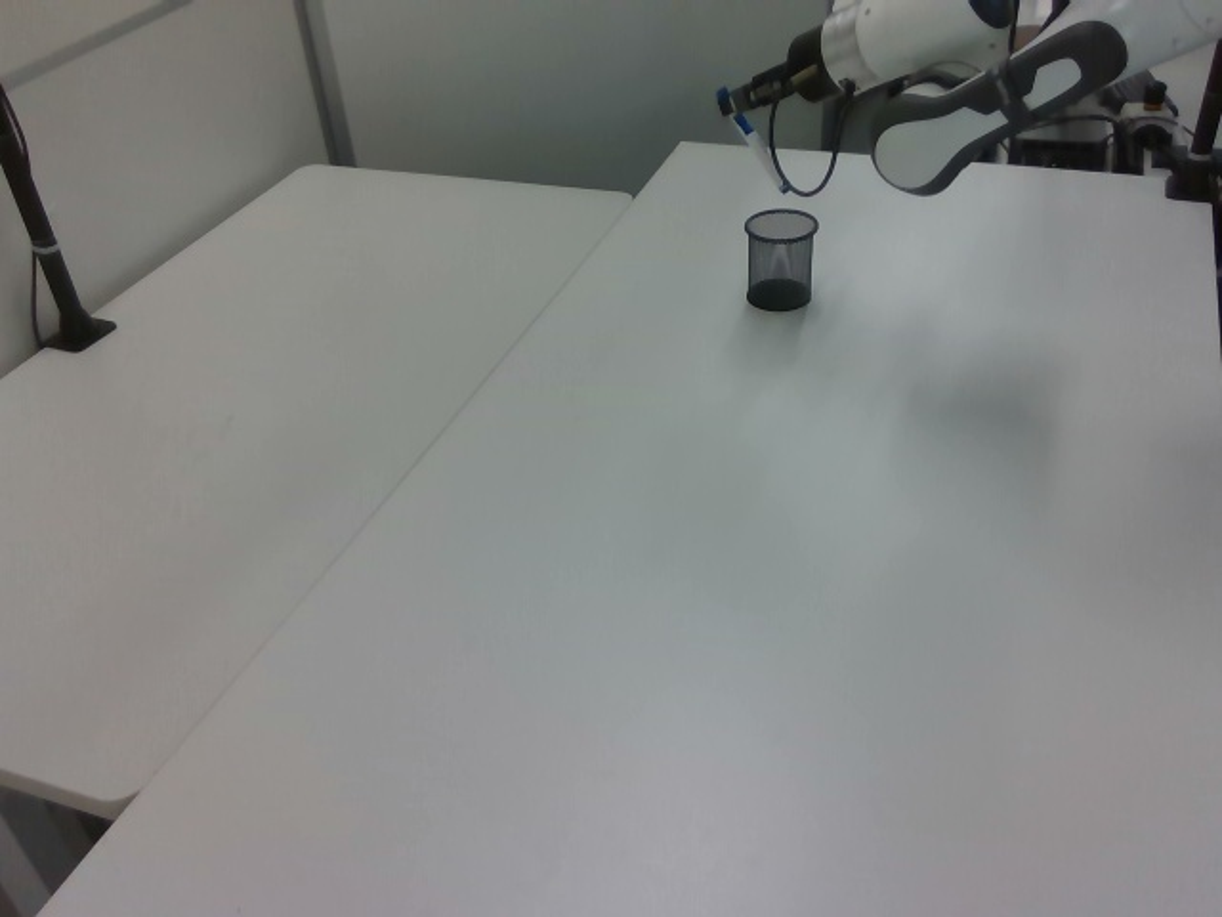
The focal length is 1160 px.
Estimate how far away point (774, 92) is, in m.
1.272
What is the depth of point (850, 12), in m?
1.182
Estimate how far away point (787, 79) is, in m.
1.257
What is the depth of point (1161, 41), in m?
0.974
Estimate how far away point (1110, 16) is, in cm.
97.4
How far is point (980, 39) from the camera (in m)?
1.103
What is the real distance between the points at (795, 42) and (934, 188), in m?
0.245
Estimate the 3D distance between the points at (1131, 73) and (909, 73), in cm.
24.1
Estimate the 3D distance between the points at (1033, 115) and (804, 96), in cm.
29.2
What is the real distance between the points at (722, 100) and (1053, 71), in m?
0.436
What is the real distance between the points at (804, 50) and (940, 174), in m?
0.226
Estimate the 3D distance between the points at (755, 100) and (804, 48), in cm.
7.4
